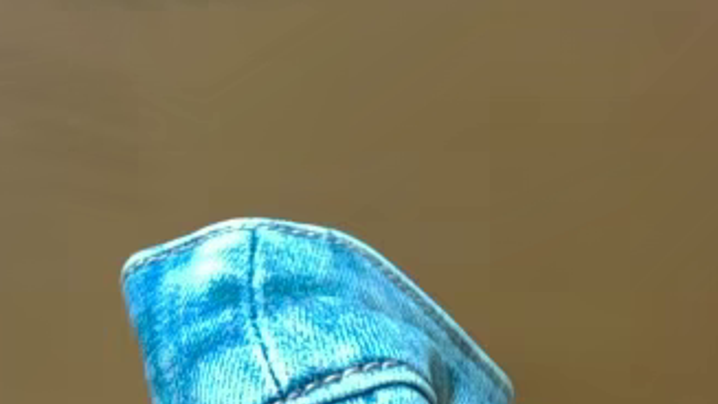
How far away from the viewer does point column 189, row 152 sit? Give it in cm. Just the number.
33.6
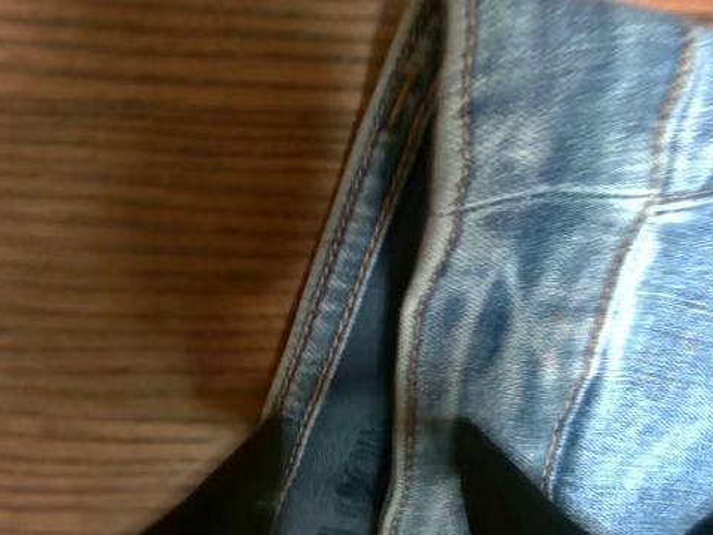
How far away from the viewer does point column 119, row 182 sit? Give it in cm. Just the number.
8.5
